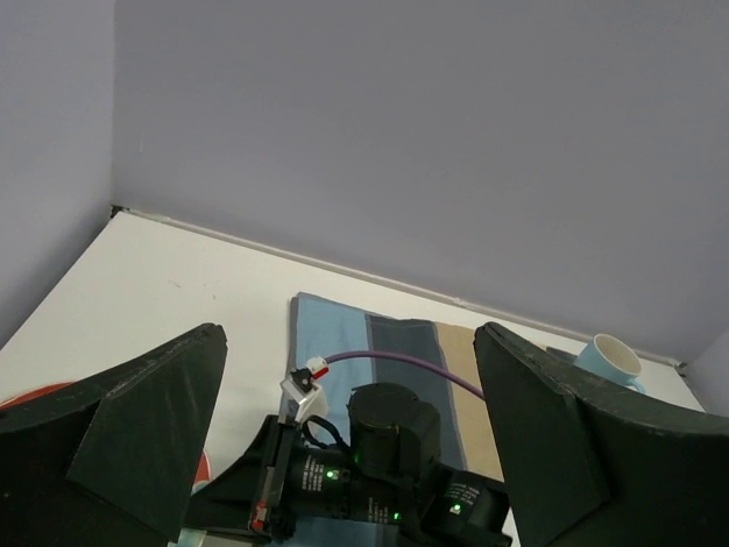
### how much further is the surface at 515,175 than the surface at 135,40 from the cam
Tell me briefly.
About 4.4 in.

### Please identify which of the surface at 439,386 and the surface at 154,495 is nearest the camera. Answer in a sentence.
That would be the surface at 154,495.

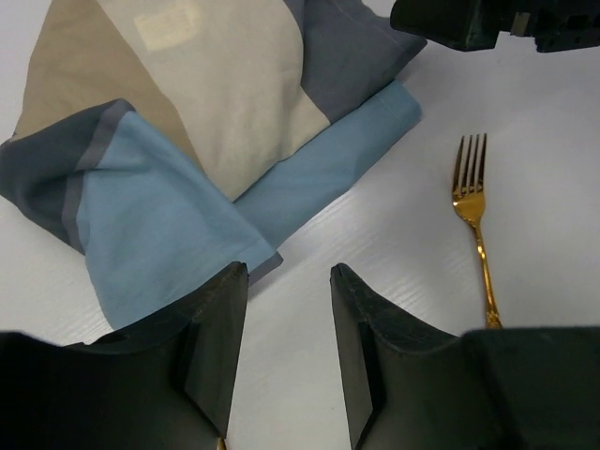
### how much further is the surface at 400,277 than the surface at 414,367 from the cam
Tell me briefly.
About 9.0 in.

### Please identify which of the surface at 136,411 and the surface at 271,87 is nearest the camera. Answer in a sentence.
That would be the surface at 136,411.

